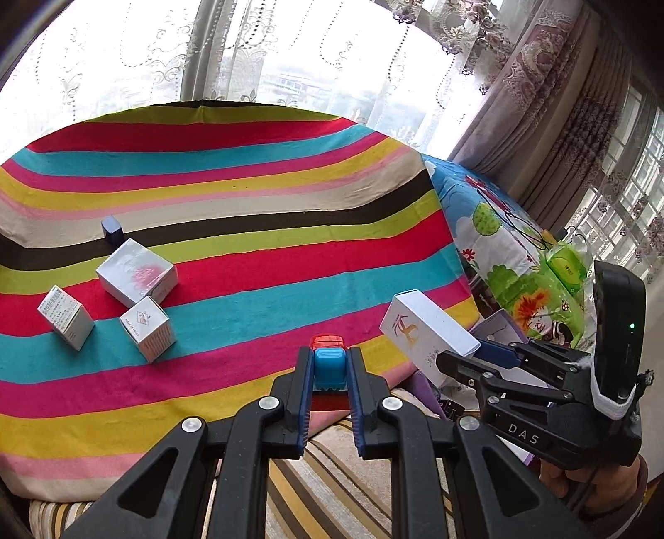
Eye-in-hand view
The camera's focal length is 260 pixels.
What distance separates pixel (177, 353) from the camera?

22.3 cm

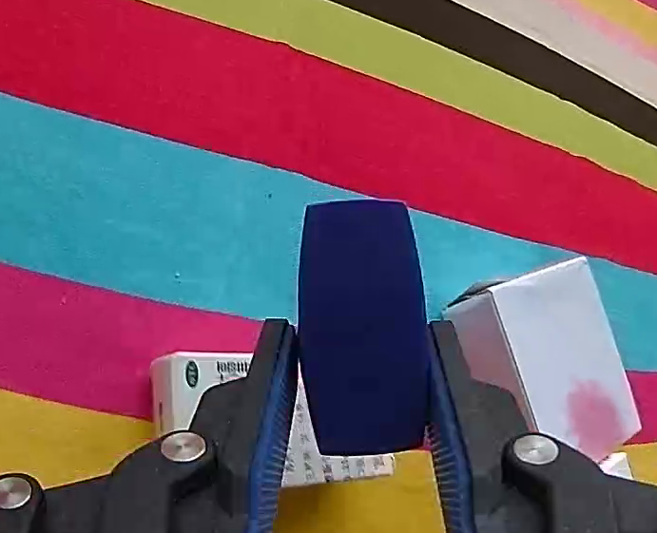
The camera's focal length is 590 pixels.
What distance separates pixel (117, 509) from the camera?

6.8 cm

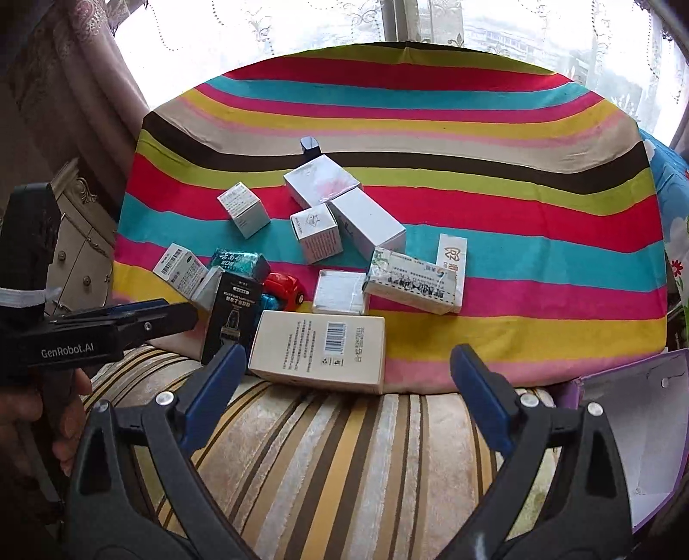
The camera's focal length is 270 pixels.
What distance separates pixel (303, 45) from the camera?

44.6 cm

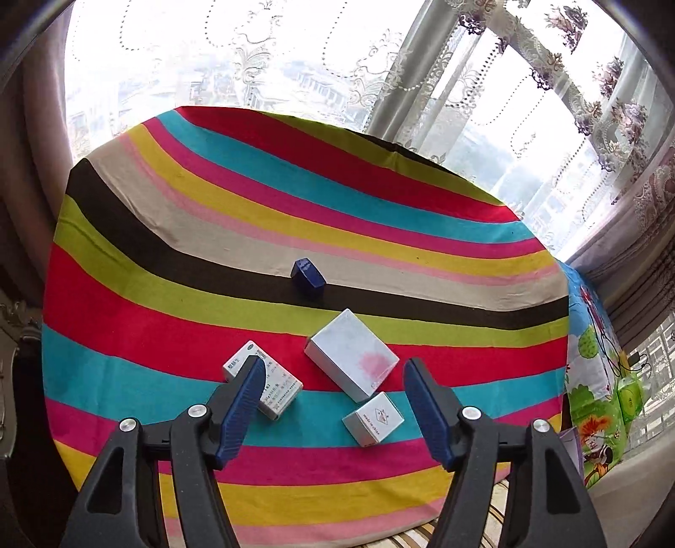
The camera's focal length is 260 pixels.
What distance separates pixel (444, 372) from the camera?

34.1 cm

